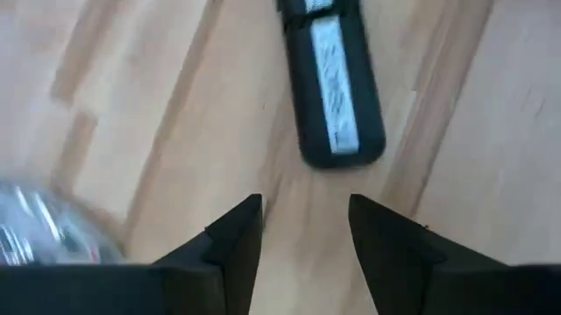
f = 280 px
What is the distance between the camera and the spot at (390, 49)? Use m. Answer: 0.149 m
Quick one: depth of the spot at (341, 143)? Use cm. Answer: 13.4 cm
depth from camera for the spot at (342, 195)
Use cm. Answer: 14.9 cm
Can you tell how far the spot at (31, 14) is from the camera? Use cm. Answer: 19.5 cm
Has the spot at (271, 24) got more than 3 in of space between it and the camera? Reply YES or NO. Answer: YES
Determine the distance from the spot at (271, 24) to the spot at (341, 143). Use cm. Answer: 8.3 cm
